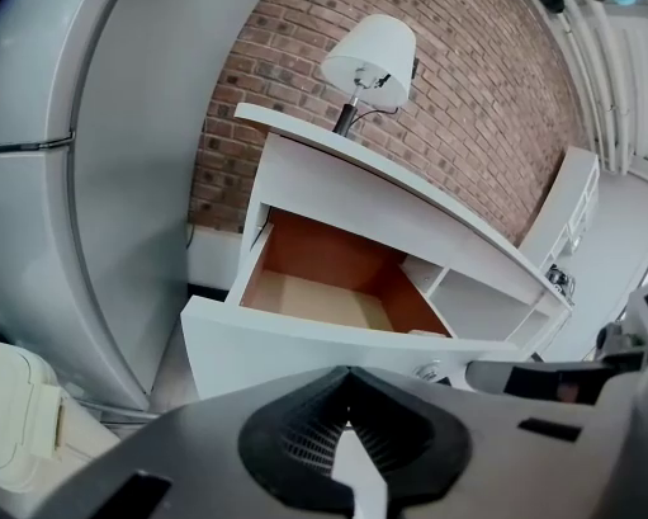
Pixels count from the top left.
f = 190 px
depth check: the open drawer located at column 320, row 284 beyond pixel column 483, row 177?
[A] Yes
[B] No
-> [B] No
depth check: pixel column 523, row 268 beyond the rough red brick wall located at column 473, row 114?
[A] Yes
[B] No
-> [B] No
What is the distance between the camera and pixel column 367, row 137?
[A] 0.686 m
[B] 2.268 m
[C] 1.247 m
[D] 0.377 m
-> [A] 0.686 m
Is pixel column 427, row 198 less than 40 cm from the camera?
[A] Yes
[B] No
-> [A] Yes
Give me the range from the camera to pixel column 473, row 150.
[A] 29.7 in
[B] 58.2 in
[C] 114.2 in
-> [A] 29.7 in
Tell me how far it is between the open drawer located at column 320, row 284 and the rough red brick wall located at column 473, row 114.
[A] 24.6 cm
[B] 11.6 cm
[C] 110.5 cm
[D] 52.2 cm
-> [C] 110.5 cm
